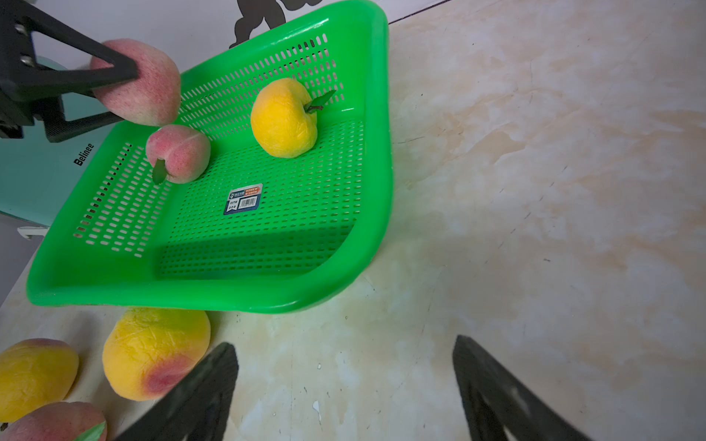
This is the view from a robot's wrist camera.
the small label at pixel <243, 199> depth: 309 millimetres.
the surface at <641, 369> depth: 144 millimetres.
the surface at <54, 84> depth: 176 millimetres.
the surface at <101, 246> depth: 281 millimetres.
the surface at <305, 245> depth: 252 millimetres.
the surface at <140, 108> depth: 229 millimetres.
the surface at <553, 51> camera distance: 242 millimetres.
